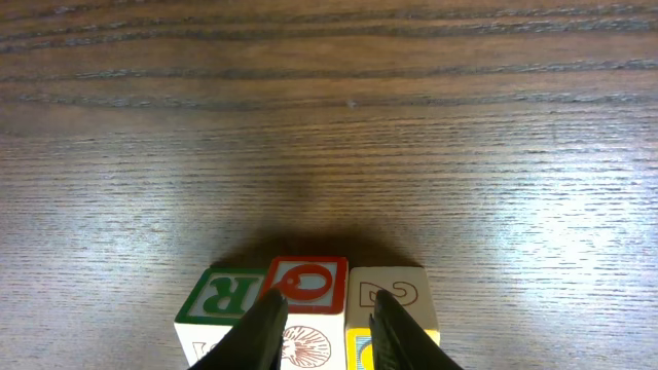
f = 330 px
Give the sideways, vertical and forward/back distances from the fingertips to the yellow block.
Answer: 0.011 m to the right, 0.020 m down and 0.005 m forward.
